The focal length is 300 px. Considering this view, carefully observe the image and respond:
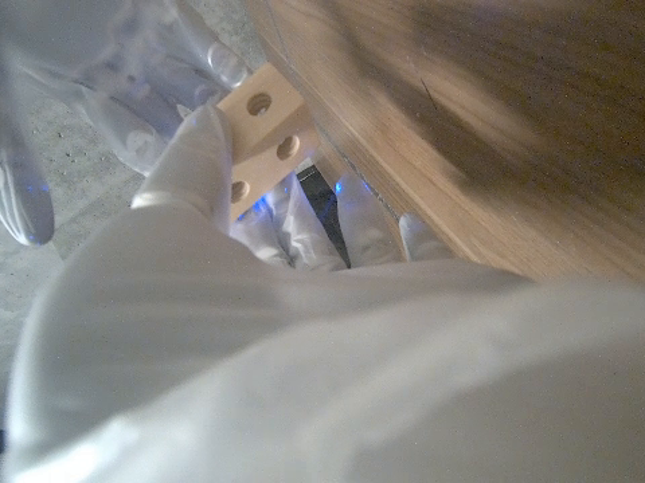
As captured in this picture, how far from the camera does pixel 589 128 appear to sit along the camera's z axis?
0.368 feet

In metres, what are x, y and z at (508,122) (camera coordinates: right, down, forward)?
(0.089, -0.052, 0.145)

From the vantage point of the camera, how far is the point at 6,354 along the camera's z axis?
943mm

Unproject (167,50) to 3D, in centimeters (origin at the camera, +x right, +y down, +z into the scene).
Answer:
(-9.2, -10.4, 18.0)

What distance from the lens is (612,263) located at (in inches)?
5.16

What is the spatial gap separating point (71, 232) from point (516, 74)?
0.976 metres

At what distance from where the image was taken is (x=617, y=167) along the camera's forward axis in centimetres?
11.0

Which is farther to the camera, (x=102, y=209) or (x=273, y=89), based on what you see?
(x=102, y=209)

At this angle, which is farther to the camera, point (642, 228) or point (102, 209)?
point (102, 209)

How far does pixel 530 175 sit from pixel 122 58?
23.3cm

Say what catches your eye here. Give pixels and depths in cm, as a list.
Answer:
- pale block [262, 128]: 12.1 cm

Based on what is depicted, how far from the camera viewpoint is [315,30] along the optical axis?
31.9cm

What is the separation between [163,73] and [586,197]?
226mm

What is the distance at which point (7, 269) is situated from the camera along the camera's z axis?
76.9 centimetres

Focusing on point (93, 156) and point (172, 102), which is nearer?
point (172, 102)

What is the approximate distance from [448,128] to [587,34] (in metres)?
0.095

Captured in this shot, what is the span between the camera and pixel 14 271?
2.552 feet

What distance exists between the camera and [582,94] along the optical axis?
0.108m
